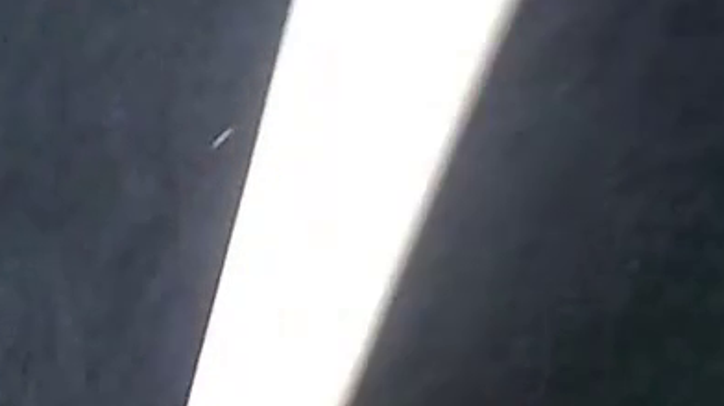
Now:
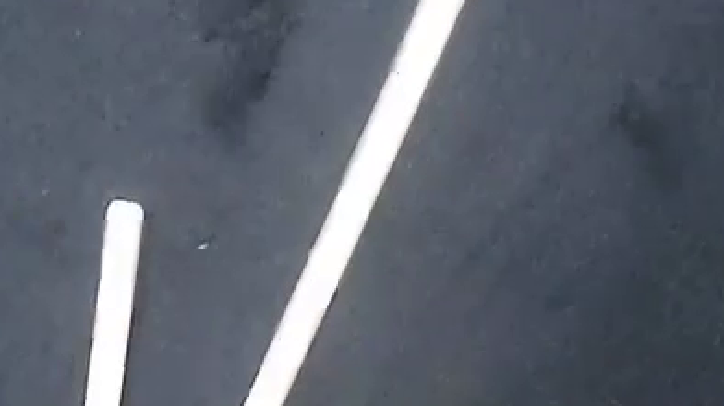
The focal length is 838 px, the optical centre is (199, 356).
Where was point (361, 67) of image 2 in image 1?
out of view
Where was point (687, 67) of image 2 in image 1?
out of view
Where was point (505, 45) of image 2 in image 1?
out of view
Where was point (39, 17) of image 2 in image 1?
out of view
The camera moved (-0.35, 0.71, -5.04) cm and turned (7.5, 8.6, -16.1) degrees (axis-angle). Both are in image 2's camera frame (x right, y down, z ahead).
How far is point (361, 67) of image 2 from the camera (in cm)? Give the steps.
Same point in image 1: out of view, so can't triangulate
Depth by eye ≈ 15.3 cm
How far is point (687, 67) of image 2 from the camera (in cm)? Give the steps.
Same point in image 1: out of view, so can't triangulate
Depth by eye ≈ 15.6 cm
